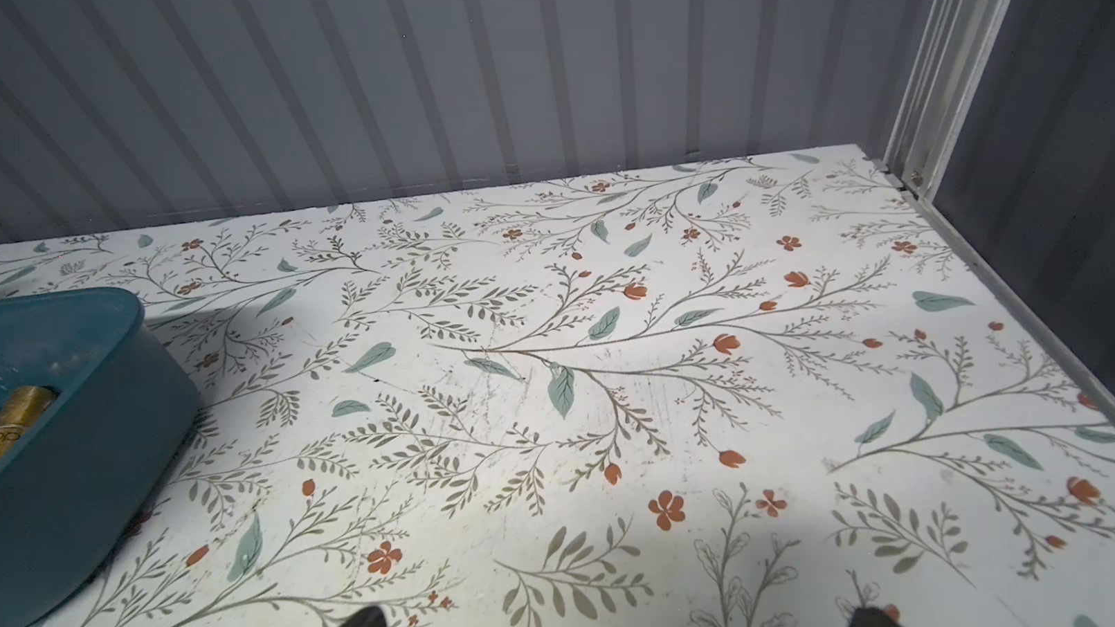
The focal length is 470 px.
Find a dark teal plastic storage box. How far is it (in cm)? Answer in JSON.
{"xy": [70, 483], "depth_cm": 19.8}
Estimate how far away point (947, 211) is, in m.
0.404
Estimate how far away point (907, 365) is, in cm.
25.3
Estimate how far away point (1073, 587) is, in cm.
17.7
